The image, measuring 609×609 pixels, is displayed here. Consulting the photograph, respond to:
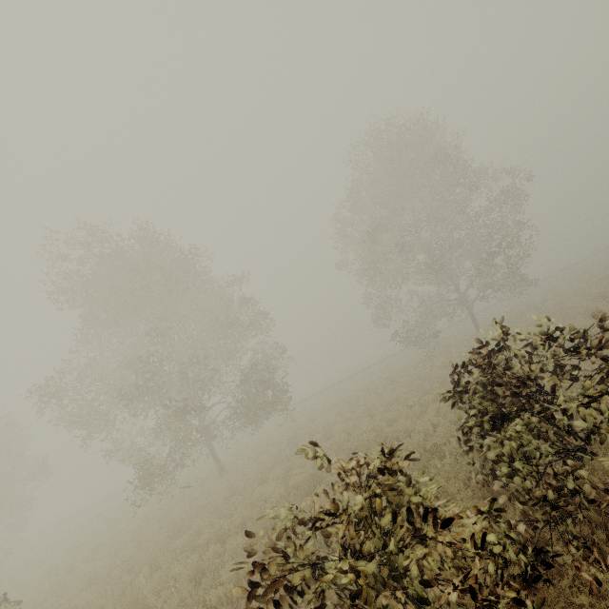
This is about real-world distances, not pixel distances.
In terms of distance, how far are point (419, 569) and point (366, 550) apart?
61 cm

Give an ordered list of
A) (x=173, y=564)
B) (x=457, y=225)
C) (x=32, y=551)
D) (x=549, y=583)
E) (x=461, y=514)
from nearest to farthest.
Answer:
(x=461, y=514) < (x=549, y=583) < (x=173, y=564) < (x=457, y=225) < (x=32, y=551)

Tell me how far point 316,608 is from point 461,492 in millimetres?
4572

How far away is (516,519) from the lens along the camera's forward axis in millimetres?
4855

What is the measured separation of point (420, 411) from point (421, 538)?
10864 mm

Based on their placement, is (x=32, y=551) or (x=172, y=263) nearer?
(x=172, y=263)

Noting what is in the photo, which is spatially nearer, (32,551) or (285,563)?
(285,563)

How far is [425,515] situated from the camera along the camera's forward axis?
101 inches

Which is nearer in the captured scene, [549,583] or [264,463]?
[549,583]

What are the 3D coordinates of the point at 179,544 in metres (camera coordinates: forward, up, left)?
(10.41, -8.22, 4.28)

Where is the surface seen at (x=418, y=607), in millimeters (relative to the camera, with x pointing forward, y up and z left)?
(2688, -2675, -1004)

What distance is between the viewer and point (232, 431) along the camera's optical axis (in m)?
18.5

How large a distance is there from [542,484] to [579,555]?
756 mm

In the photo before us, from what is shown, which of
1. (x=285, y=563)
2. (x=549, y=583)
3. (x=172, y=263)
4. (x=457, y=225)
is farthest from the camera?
(x=457, y=225)

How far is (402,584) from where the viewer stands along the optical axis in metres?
2.21

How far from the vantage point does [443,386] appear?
14961mm

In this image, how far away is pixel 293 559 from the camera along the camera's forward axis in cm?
275

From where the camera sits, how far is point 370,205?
82.8 feet

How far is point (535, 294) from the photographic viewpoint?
107 ft

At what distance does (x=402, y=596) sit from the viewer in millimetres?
2504
